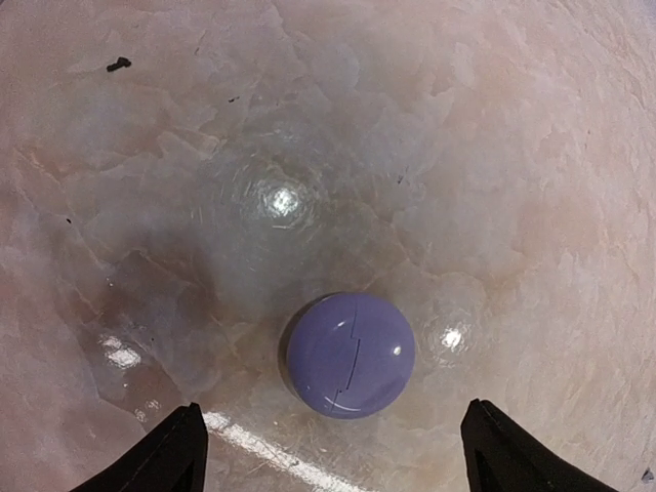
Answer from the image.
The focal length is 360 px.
Which is more close to camera, pixel <246, 247> or pixel <424, 109>?
Pixel <246, 247>.

camera to pixel <219, 334> distance pls
Answer in millimeters. No need to be exact.
129 millimetres.

How far is pixel <467, 227> located from pixel <246, 247>? Answer in millimeters. No need to be exact.
98 millimetres.

Does pixel <620, 360> or pixel <433, 390> sit farther from the camera?
Pixel <620, 360>.

Compute the depth of pixel <467, 227> in camera coordinates. Answer in millimeters. No need to be exact.
158 millimetres.

Give the depth of pixel <325, 436> relative to the camera. Answer in millimeters. No need to be exact.
140 millimetres.

